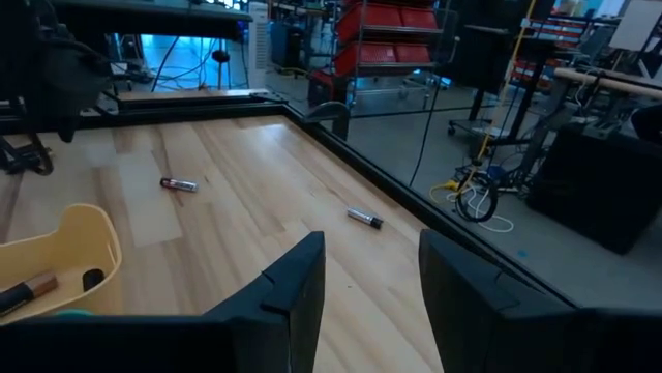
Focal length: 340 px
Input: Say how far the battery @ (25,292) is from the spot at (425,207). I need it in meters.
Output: 0.370 meters
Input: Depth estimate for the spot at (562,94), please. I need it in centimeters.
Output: 211.8 centimeters
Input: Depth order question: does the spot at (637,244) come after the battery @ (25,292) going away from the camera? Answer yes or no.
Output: yes
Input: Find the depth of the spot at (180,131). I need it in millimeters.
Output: 541 millimeters
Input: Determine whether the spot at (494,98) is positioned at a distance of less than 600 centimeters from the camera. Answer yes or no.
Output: yes
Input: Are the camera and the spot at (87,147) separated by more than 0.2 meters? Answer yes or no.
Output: yes
